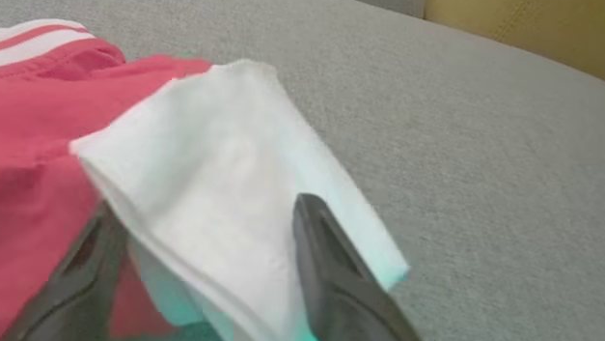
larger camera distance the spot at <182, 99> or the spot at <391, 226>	the spot at <391, 226>
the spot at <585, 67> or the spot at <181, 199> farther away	the spot at <585, 67>
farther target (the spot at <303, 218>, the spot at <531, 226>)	the spot at <531, 226>
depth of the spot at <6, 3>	18.7 centimetres
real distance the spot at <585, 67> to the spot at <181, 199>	54.3 centimetres
